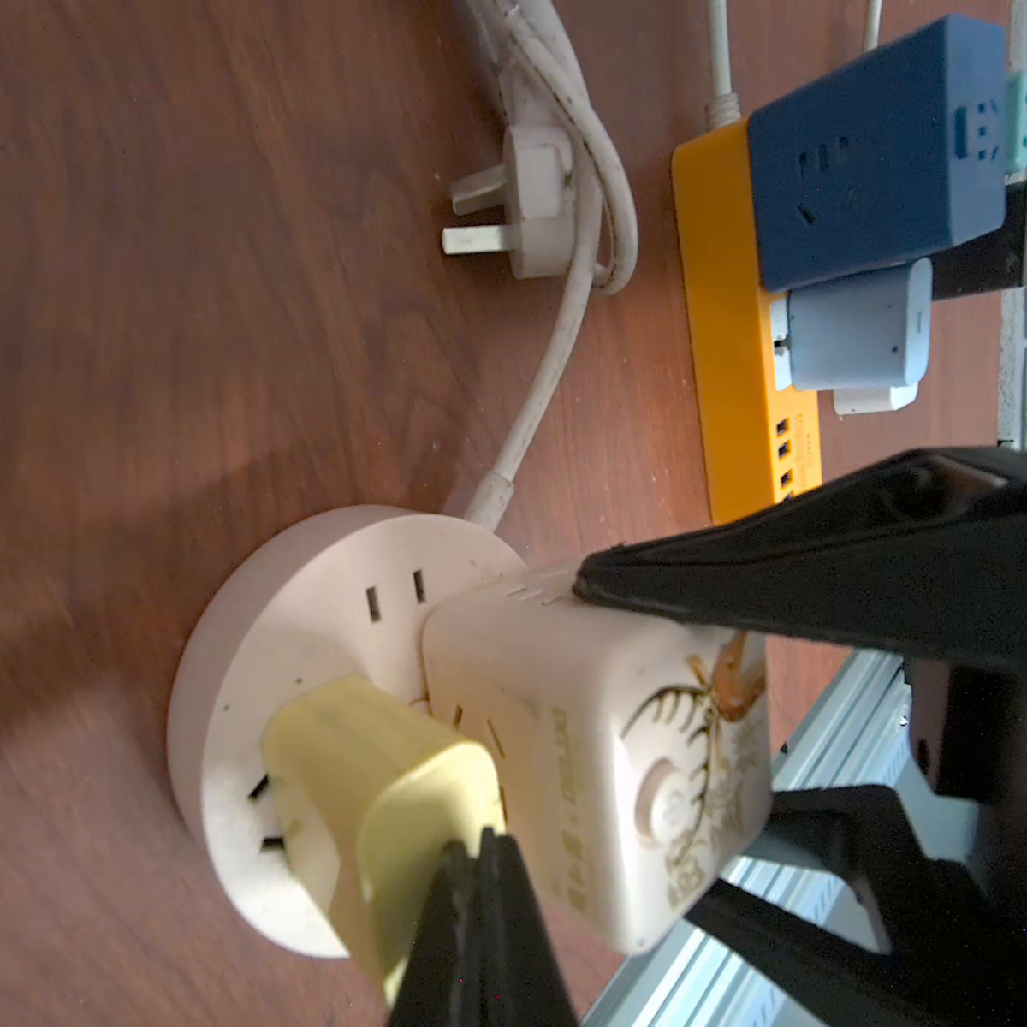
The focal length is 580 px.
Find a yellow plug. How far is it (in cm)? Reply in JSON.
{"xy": [382, 782], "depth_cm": 8.6}
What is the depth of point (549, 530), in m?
0.201
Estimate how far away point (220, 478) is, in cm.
13.2
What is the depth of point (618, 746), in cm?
9.9
